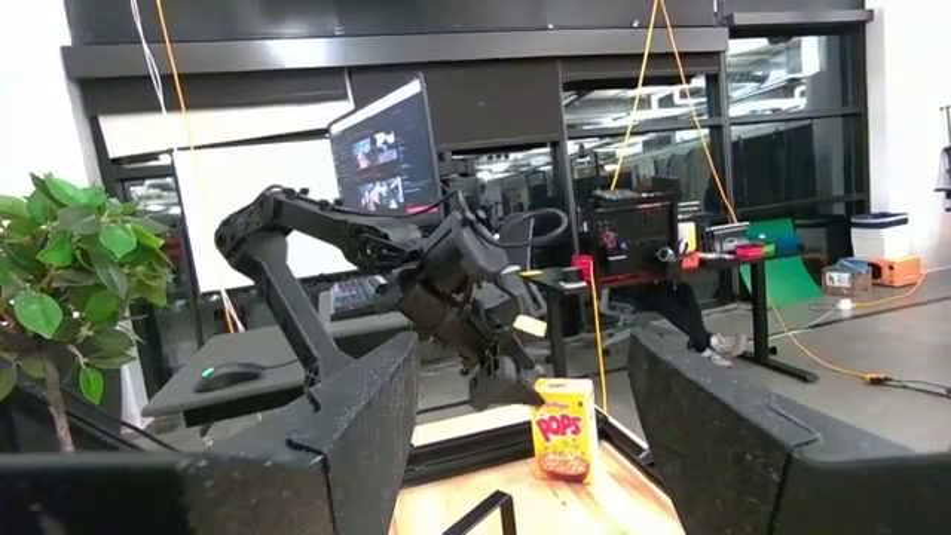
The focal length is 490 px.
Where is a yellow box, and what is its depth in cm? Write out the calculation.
Location: (562, 418)
Opposite edges: (565, 379), (565, 480)
Apparent span = 480 − 379 = 101 px
Real span ≈ 13.1 cm
Depth = focal length × real span / apparent span = 490 × 13.1 / 101 = 63.6 cm
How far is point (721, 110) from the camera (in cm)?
407.0
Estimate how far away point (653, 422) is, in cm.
9.3
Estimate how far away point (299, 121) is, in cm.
332.8
